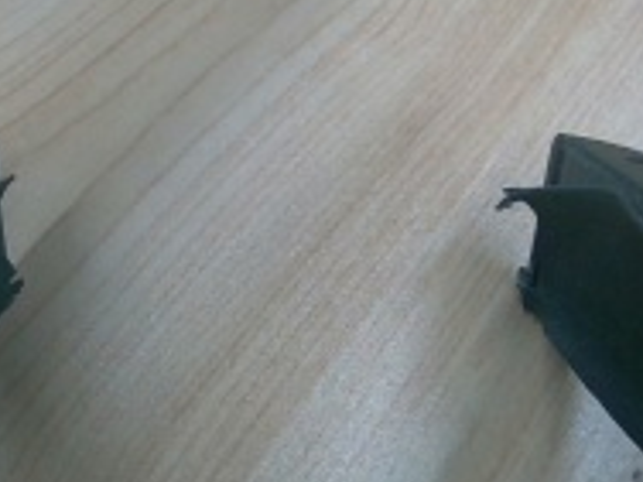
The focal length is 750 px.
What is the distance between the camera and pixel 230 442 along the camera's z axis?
0.322 ft

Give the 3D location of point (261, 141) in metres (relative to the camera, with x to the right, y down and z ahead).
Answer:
(-0.010, -0.015, 0.115)

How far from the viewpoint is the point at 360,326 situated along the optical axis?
0.106 meters

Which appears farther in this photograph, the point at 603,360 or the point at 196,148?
the point at 196,148

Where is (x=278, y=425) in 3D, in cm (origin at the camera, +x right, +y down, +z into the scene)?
(-0.6, 2.4, 10.0)

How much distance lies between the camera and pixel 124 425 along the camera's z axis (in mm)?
97

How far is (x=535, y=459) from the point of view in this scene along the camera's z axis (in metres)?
0.103

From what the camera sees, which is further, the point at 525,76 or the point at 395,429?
the point at 525,76

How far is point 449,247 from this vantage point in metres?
0.113

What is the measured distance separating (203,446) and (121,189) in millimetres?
39

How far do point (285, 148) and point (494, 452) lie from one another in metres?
0.052

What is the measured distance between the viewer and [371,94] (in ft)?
0.395

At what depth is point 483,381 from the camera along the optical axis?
0.106m

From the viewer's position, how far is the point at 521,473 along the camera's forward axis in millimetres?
103

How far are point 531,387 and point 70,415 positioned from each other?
6.3 cm

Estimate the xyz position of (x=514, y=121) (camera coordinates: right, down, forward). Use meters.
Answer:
(0.030, -0.019, 0.122)

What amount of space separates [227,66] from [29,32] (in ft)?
0.111

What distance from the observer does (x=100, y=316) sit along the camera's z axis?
0.333 feet

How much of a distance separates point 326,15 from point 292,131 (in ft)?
0.077
